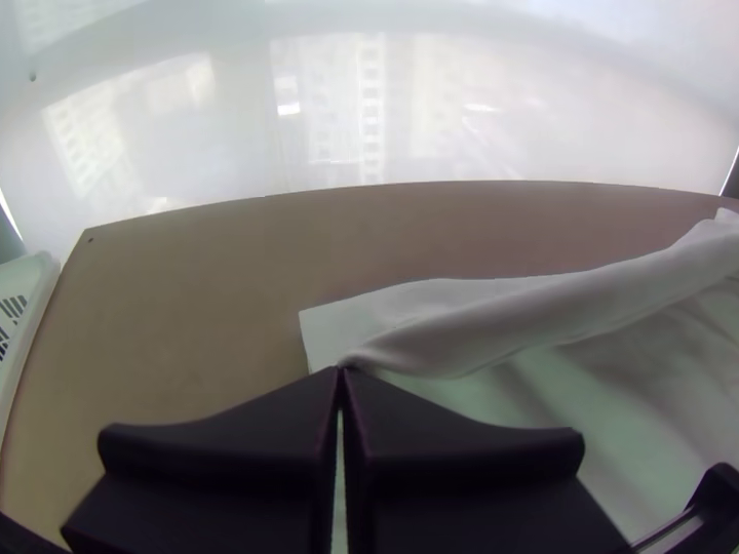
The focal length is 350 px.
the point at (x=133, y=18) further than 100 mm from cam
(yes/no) yes
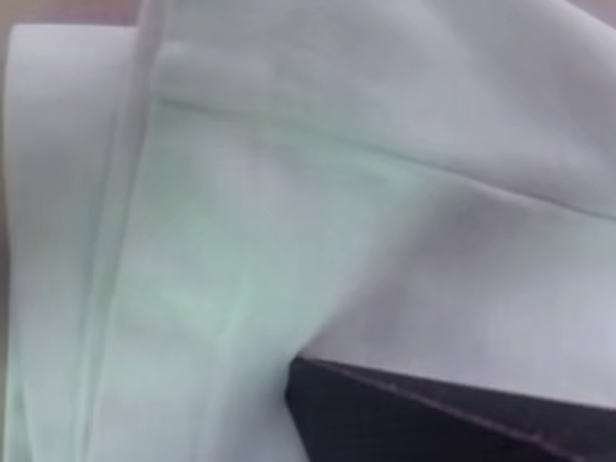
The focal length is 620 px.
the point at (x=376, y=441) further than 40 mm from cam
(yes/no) yes
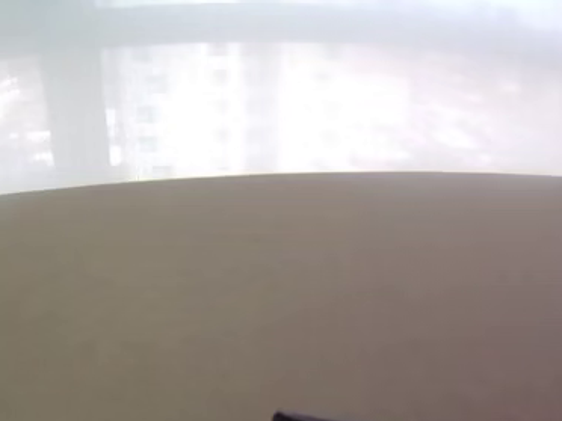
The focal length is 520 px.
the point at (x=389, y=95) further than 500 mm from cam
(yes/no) yes
